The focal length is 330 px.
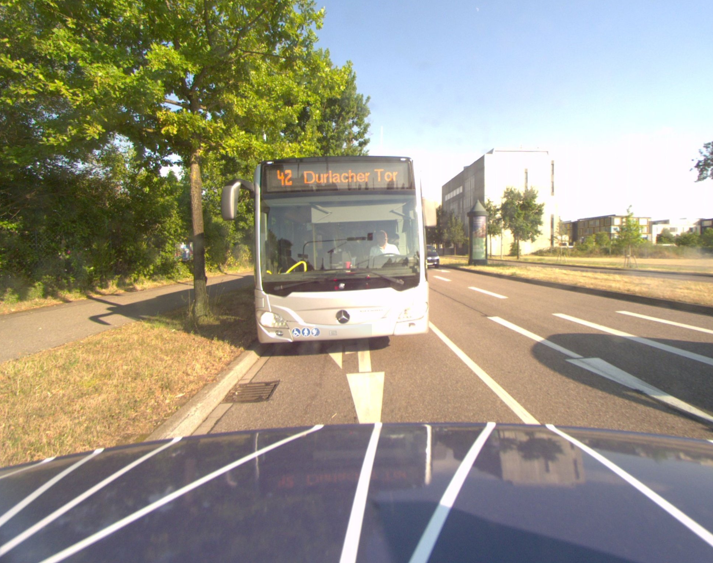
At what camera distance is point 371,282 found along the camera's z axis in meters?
4.64

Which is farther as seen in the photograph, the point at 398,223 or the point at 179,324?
the point at 179,324

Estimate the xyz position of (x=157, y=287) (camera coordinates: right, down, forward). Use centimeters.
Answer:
(-764, 18, 1362)

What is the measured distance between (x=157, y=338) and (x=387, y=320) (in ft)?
14.3

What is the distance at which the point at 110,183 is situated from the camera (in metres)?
10.1

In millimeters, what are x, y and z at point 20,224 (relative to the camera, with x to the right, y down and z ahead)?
(-9033, -1571, 9644)

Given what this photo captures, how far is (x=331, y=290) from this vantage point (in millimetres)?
4548

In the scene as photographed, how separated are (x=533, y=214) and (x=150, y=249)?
44.2 meters

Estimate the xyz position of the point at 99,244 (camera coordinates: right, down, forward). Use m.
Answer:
(-8.17, -1.23, 11.31)

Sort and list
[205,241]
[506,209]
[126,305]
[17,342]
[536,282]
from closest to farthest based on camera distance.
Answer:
1. [17,342]
2. [126,305]
3. [536,282]
4. [205,241]
5. [506,209]

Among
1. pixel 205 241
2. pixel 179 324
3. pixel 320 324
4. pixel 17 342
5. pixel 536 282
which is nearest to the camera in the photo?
pixel 320 324

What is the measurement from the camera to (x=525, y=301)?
32.7 ft

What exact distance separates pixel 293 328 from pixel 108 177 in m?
10.7

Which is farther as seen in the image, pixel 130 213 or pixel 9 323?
pixel 130 213

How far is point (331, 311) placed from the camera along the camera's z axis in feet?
14.9

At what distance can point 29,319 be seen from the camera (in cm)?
800

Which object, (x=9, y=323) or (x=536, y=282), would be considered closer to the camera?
(x=9, y=323)

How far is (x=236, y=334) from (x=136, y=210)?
866 cm

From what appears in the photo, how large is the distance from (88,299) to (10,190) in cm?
350

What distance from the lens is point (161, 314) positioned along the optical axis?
8.74 metres

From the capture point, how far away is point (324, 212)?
478 cm

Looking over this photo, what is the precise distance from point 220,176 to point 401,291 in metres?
12.4

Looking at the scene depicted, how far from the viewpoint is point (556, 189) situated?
2888 inches
